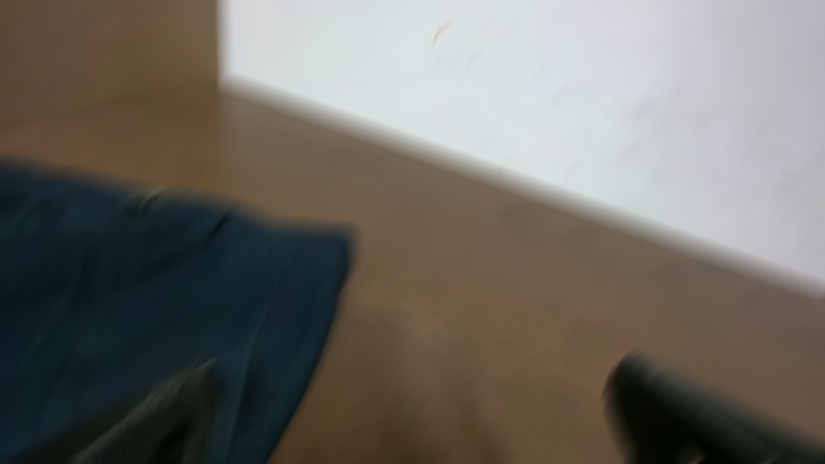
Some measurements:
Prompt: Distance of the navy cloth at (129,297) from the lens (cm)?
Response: 28.0 centimeters.

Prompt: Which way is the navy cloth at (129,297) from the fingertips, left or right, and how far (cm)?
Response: Left: 19.3 centimeters.

